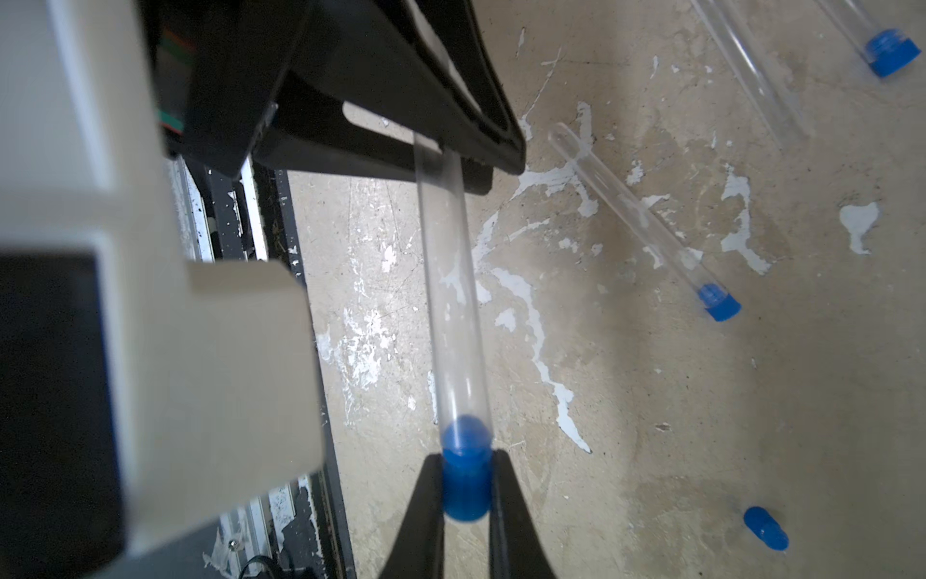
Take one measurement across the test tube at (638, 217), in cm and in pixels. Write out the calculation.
Physical span ≈ 16.2 cm
Edges: (553, 127), (732, 317)
Span in the image = √((732 − 553)² + (317 − 127)²) = 261 px
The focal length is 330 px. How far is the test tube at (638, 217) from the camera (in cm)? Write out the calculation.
Depth = focal length × physical span ÷ span in the image = 330 × 16.2 ÷ 261 = 20.5 cm
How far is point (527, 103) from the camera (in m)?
0.23
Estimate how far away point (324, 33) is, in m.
0.06
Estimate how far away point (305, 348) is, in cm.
4.5
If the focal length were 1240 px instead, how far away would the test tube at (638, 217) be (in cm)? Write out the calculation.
Depth = focal length × physical span ÷ span in the image = 1240 × 16.2 ÷ 261 = 77.0 cm
